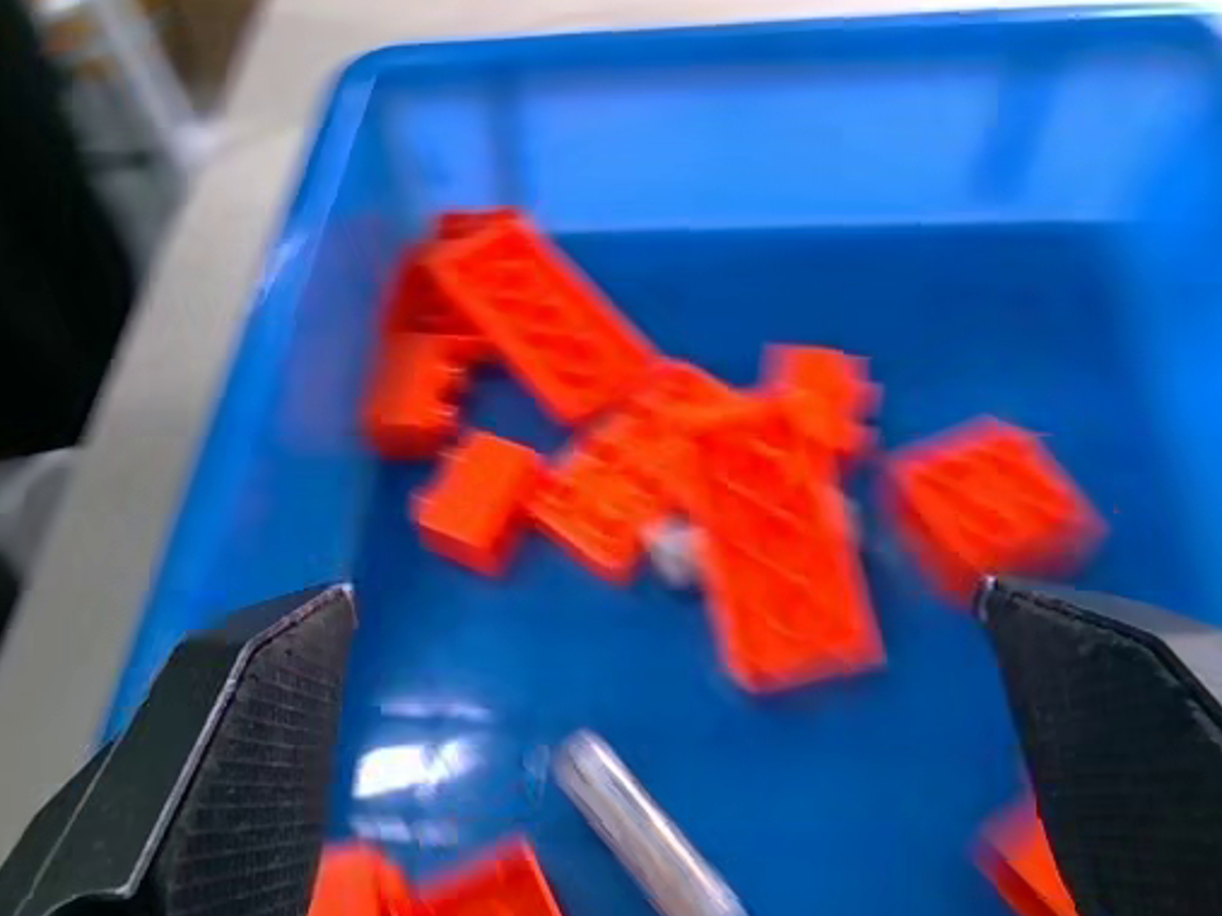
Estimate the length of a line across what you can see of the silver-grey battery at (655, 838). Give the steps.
Physical size ≈ 1.2 cm
Edge pixels: (625, 864), (673, 824)
Size in pixels = √((673 − 625)² + (864 − 824)²) = 62 px
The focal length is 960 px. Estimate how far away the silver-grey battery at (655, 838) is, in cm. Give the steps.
Depth = focal length × physical size ÷ size in pixels = 960 × 1.2 ÷ 62 = 18.6 cm
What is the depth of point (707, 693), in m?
0.204
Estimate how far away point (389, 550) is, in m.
0.232
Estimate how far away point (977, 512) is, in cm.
20.4
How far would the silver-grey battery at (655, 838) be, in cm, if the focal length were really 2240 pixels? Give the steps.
Depth = focal length × physical size ÷ size in pixels = 2240 × 1.2 ÷ 62 = 43.4 cm
